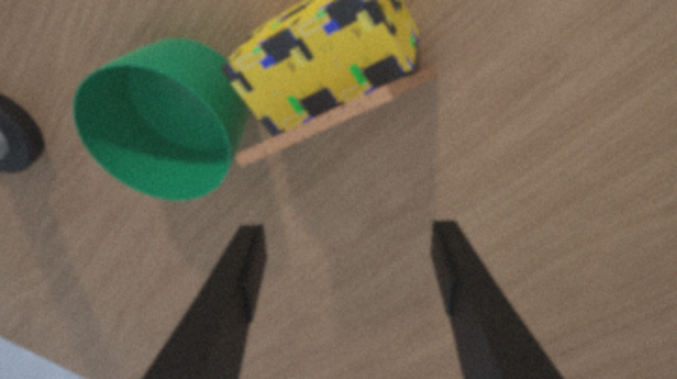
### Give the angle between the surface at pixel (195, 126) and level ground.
about 0°

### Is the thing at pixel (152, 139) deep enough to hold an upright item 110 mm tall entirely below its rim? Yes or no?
no

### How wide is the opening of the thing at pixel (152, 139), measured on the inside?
about 122 mm

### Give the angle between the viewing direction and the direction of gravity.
about 40°

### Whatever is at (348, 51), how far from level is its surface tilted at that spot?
about 0°

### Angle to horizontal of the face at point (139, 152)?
about 83°

